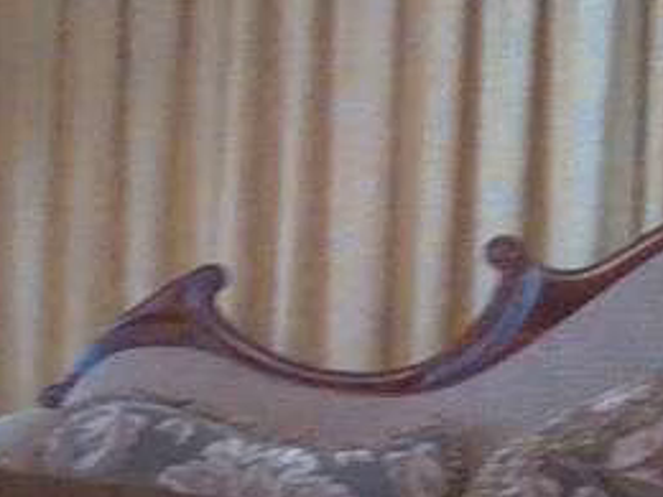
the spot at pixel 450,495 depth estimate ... 1.59 meters
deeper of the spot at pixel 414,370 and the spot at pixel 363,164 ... the spot at pixel 363,164
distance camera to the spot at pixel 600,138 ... 2.19 meters
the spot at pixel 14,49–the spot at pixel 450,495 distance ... 1.69 meters
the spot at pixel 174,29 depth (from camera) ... 2.49 meters
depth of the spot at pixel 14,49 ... 2.60 meters
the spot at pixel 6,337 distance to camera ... 2.62 meters
